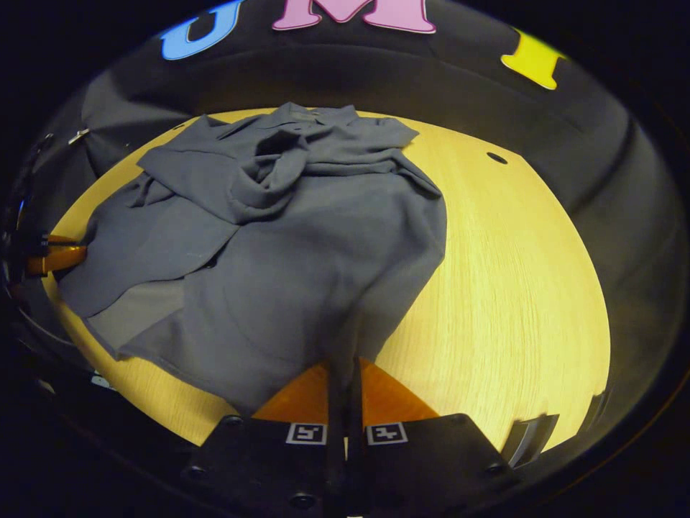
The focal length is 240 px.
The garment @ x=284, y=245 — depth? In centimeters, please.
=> Roughly 20.2 centimeters
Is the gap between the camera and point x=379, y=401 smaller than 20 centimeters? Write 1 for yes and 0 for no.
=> 1
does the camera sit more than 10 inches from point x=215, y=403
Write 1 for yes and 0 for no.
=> 0
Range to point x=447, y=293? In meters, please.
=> Roughly 0.196 meters
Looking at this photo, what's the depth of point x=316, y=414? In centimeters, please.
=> Roughly 7.7 centimeters
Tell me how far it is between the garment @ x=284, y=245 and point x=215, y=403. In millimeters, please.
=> Roughly 163 millimeters
